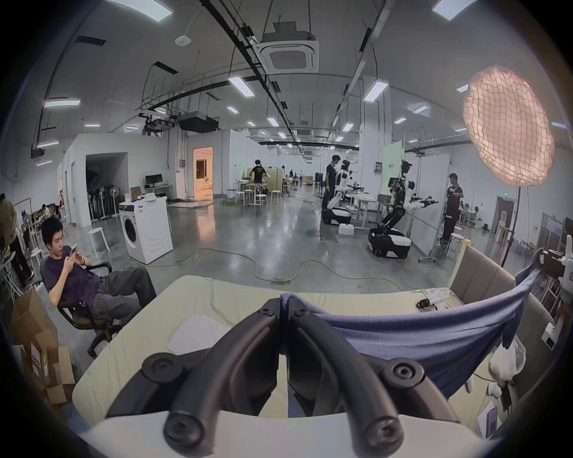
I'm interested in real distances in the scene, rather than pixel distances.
From the spot at x=215, y=288 to the spot at x=227, y=267 it is 1.11 metres.
Of the spot at x=145, y=299 and the spot at x=227, y=267, the camera is farther from the spot at x=227, y=267.
The spot at x=215, y=288 lies at roughly 0.92 metres from the camera.
Measured from the camera, the spot at x=259, y=228 is 3.46 metres away.
The range from the camera to the spot at x=192, y=114 is 4.33 metres.
Measured point to point, the spot at x=145, y=299 and the spot at x=328, y=280 are 1.78 metres apart.
A straight line from the spot at x=259, y=228 to the spot at x=343, y=273 would be 2.03 metres long.
